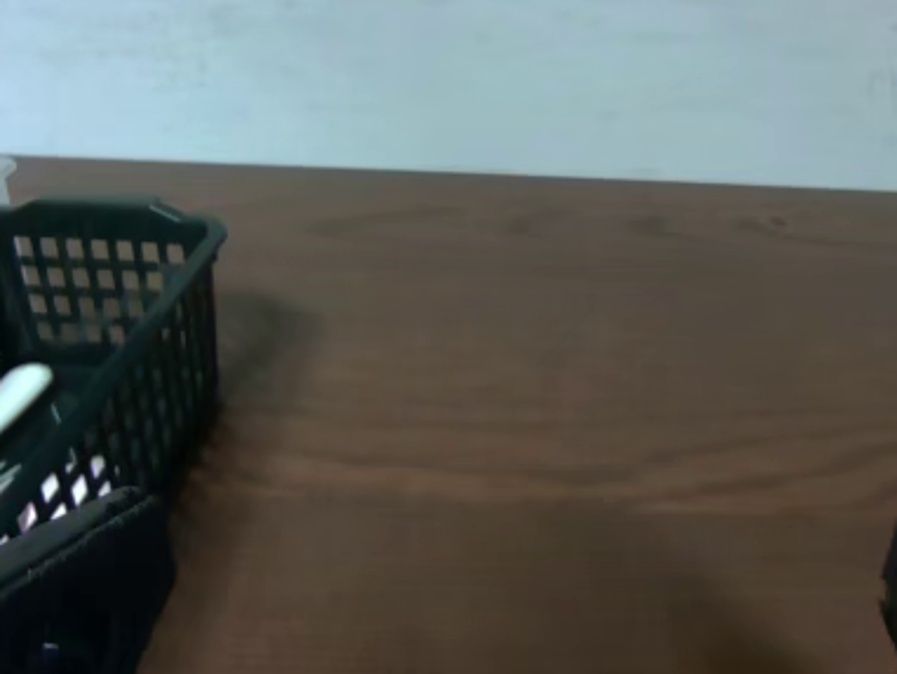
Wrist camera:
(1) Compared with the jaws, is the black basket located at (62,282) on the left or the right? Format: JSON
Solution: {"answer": "left"}
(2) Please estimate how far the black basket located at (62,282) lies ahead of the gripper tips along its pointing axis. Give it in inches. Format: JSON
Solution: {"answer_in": 10.4}
